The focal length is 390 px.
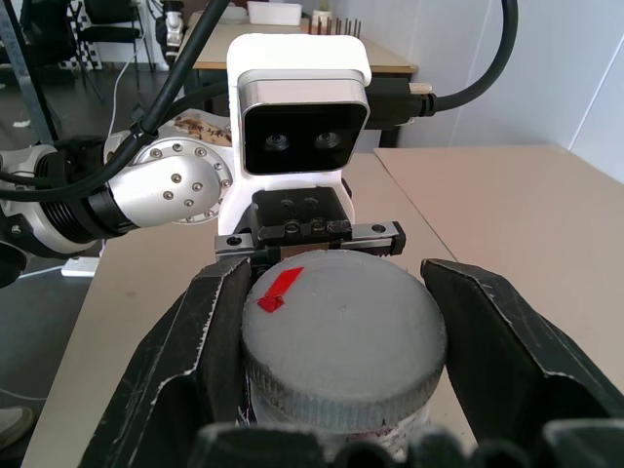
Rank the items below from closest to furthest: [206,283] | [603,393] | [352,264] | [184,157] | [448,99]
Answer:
[603,393]
[206,283]
[352,264]
[448,99]
[184,157]

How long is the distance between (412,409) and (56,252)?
236 mm

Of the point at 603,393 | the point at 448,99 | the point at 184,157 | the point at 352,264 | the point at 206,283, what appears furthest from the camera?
the point at 184,157

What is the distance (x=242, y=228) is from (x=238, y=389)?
0.088 metres

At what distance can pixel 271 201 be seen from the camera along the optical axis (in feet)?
0.489

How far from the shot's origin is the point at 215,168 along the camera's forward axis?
211mm

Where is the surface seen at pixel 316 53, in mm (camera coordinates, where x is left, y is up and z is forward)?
(-2, 59, 123)

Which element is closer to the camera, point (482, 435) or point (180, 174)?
point (482, 435)

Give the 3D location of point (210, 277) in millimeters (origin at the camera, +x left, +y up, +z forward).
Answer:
(21, -9, 83)

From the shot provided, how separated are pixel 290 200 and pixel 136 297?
273 millimetres

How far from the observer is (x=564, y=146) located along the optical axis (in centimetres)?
77.5

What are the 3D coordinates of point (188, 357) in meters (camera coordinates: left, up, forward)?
(0.019, -0.019, 0.061)

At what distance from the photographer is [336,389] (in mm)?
73

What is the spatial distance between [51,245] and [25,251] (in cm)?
2.3

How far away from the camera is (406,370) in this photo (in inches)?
3.02

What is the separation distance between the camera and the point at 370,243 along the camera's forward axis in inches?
6.02

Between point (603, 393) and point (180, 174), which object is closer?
point (603, 393)

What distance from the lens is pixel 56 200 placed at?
202mm

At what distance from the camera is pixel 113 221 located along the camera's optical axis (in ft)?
0.734

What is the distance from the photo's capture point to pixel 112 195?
0.701 feet

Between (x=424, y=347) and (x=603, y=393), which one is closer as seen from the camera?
(x=603, y=393)

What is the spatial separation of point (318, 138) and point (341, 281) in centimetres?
6.0

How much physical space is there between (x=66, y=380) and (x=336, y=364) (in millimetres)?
298
